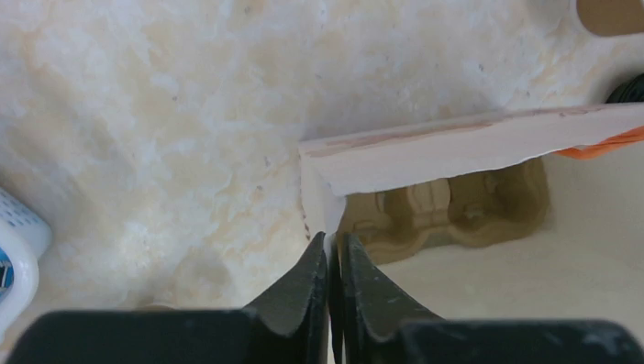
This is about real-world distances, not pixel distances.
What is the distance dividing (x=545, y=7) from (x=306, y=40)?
232 millimetres

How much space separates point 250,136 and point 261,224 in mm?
84

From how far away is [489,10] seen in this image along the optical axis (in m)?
0.369

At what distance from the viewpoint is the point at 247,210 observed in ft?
1.238

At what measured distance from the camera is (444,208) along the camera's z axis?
1.228 ft

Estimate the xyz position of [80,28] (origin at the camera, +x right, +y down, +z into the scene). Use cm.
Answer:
(-20.5, -13.0, 34.2)

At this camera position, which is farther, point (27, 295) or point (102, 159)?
point (102, 159)

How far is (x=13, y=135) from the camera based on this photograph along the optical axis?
0.350 metres

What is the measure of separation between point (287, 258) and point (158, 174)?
14.3 centimetres

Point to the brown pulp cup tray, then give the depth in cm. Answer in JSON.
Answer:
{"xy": [454, 209], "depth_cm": 37.5}

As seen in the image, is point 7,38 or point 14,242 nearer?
point 14,242

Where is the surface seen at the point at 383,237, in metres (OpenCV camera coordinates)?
(0.058, 0.053, 0.377)

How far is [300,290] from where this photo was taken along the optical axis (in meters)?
0.090

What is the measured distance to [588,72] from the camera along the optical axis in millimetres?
386

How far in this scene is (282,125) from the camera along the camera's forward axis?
36.9 centimetres

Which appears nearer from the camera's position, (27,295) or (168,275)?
(27,295)

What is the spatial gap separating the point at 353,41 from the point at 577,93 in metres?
0.233

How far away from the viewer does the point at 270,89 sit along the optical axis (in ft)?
1.191
